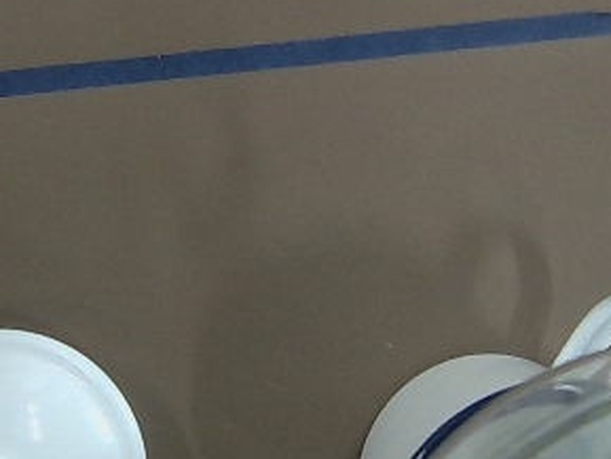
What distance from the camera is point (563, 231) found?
1.231ft

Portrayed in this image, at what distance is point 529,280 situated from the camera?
375mm

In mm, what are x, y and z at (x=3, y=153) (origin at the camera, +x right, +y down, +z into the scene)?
(-112, -28, 363)

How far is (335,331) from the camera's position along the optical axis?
0.37 metres

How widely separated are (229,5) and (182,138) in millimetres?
53

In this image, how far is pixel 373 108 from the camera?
1.214 feet

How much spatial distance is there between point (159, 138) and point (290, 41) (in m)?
0.06

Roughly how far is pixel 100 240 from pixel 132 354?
4.4cm

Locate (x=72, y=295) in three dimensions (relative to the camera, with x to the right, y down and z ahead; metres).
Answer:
(-0.086, 0.024, 0.366)

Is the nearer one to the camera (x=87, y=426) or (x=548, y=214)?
(x=87, y=426)

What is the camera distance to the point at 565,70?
374 millimetres

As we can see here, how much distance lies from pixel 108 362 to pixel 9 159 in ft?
0.28

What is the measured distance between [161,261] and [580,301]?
159 millimetres

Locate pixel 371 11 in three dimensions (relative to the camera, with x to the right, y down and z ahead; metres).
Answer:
(0.025, -0.083, 0.369)

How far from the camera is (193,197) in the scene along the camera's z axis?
1.205 feet

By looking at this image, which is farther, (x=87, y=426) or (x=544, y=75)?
(x=544, y=75)

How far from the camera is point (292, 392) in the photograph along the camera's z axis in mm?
371

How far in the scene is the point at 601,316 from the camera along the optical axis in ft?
1.12

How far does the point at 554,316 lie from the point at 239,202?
12.7 centimetres

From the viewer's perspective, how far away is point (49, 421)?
13.52 inches
